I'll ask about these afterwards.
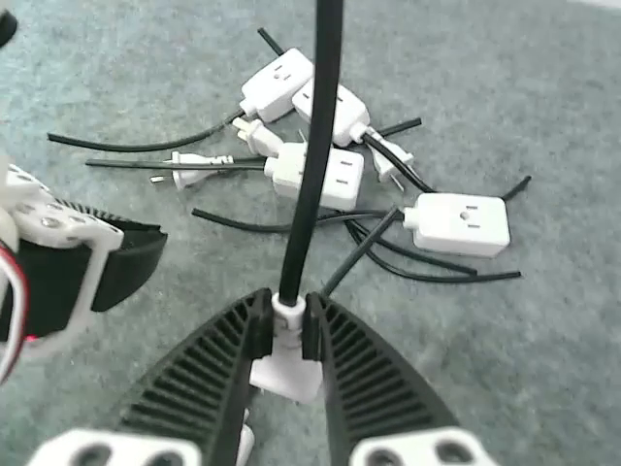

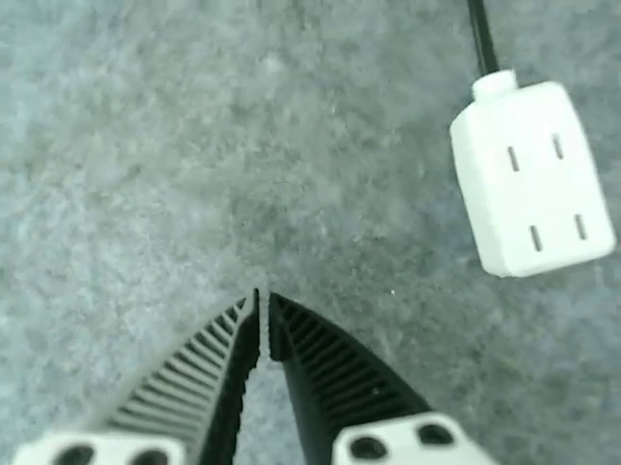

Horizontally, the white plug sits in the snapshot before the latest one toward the right.
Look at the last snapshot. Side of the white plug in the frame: right.
